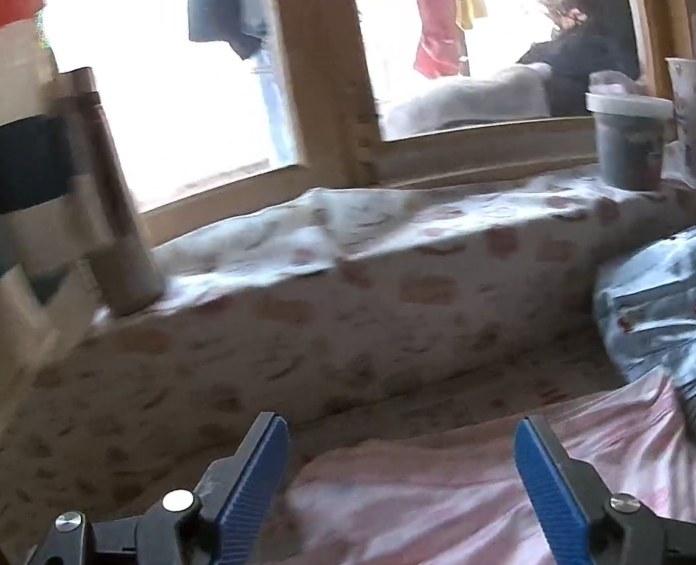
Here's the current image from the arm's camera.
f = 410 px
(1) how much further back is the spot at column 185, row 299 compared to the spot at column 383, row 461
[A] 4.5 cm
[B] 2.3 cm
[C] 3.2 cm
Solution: A
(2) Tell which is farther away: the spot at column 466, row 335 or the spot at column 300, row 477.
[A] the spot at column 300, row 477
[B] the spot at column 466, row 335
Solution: B
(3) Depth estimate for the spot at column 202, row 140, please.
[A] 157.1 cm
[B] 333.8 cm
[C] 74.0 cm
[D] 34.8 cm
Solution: C
